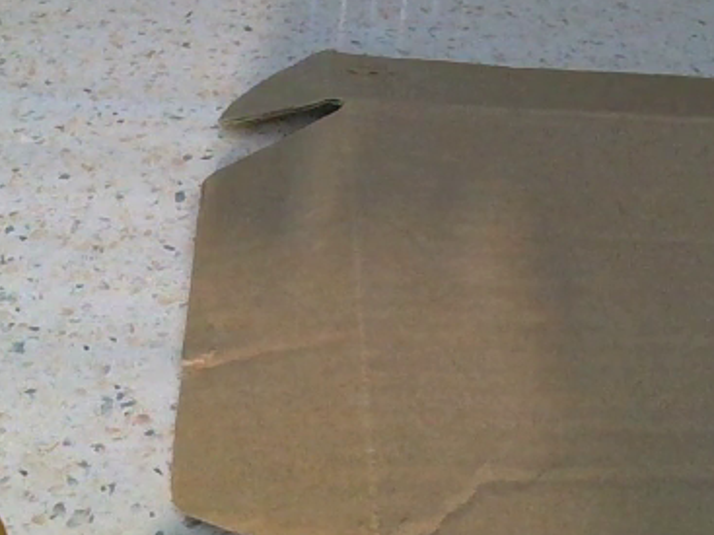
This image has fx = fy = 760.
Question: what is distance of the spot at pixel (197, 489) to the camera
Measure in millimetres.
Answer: The spot at pixel (197, 489) sits about 176 millimetres away.

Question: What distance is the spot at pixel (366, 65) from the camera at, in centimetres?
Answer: Roughly 30.4 centimetres.

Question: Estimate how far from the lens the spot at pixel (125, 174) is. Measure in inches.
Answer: 9.8 inches, roughly.

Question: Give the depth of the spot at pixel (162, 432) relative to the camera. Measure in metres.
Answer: Roughly 0.186 metres.

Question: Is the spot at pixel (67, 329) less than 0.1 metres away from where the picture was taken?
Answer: No

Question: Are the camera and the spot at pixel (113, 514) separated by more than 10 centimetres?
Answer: Yes

